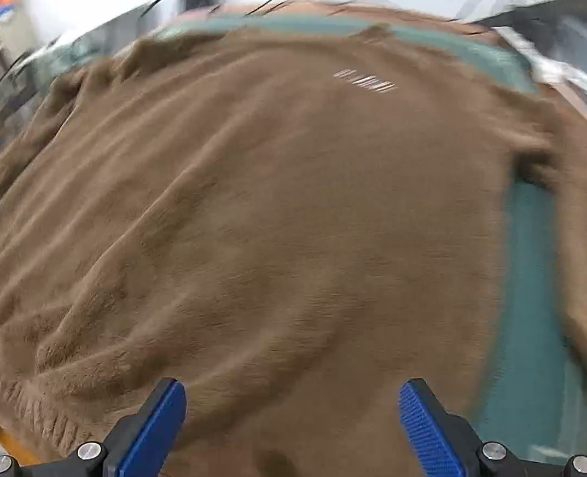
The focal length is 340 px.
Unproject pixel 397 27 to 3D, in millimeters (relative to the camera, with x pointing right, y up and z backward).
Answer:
(200, 420, -543)

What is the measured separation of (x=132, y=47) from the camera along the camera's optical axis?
0.398 m

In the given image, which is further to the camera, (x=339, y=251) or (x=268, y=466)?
(x=339, y=251)

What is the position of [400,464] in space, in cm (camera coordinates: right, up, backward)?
(5.3, -10.6, -12.8)

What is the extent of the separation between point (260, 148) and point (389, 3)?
737 millimetres

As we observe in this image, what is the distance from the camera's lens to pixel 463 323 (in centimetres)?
17.1

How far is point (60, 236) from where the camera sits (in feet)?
0.771

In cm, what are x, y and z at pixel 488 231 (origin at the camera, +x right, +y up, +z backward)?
(13.5, 0.9, -20.6)

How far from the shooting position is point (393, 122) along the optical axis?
10.70 inches

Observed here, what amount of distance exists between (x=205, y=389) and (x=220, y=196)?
0.132 metres

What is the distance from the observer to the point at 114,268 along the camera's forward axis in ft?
0.663

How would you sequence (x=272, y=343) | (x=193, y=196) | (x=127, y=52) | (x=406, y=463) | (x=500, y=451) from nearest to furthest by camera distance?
(x=500, y=451) < (x=406, y=463) < (x=272, y=343) < (x=193, y=196) < (x=127, y=52)

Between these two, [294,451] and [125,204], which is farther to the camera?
[125,204]

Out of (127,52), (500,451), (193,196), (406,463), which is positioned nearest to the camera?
(500,451)

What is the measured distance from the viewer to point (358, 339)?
0.170m

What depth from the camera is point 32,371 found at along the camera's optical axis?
16.7cm

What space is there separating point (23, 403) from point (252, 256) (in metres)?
0.193

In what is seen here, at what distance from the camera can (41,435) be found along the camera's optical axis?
0.460ft

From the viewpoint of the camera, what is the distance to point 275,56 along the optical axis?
371 mm

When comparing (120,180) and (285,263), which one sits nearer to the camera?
(285,263)

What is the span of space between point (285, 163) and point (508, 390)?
0.214m

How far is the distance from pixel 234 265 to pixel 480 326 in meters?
0.152

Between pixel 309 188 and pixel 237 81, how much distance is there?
0.193m
